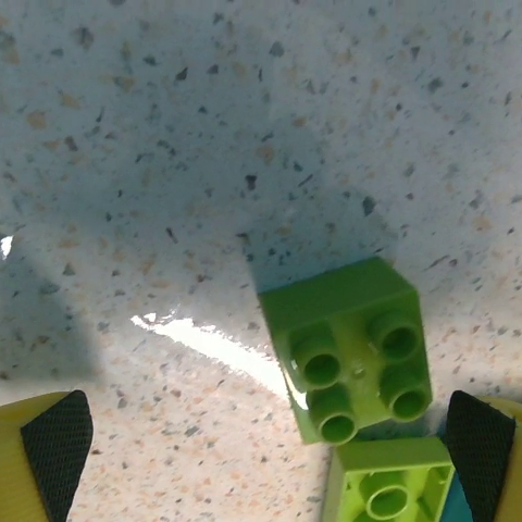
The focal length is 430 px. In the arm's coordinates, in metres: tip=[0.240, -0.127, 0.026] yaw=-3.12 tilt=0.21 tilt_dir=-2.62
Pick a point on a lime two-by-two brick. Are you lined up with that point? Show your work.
Lime two-by-two brick: pixel (350, 337)
Going straight down, the gripper lands at: (256, 369)
Gap right in the image ≈ 0.017 m
Gap up in the image ≈ 0.019 m
Image right, in the arm's axes = (cos(yaw), sin(yaw)) = (cos(-3.12), sin(-3.12)) = (-1.000, -0.022)
Image up, in the arm's axes = (-sin(yaw), cos(yaw)) = (0.022, -1.000)
Move = gap right * image right + gap up * image up = 0.017 * (-1.000, -0.022) + 0.019 * (0.022, -1.000) = (-0.017, -0.019) m
Target = tip + move = (0.240, -0.127) + (-0.017, -0.019) = (0.223, -0.146) m
Length of the move = sqrt((-0.017)^2 + (-0.019)^2) = 0.025 m
Lined up (within 0.02 m)? 0.025 >= 0.02, so no
